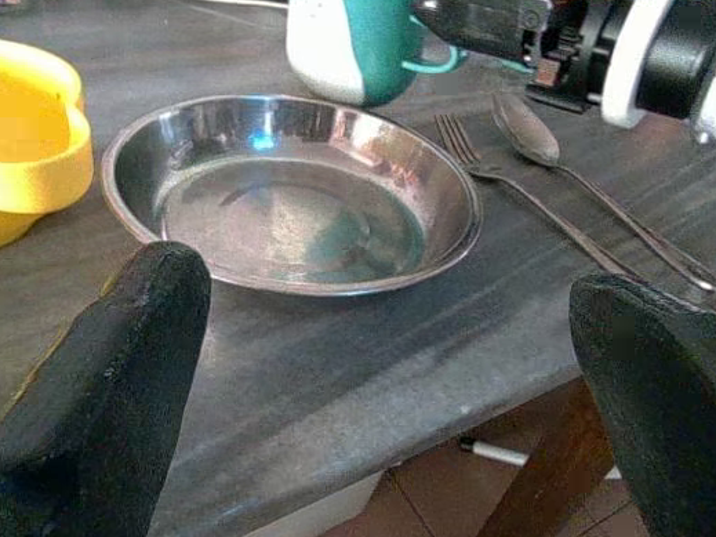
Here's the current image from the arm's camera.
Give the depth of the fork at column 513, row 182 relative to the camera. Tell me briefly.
0.324m, roughly.
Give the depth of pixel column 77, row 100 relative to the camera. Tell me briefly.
0.215m, roughly.
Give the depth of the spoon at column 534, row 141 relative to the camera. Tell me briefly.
0.371m, roughly.
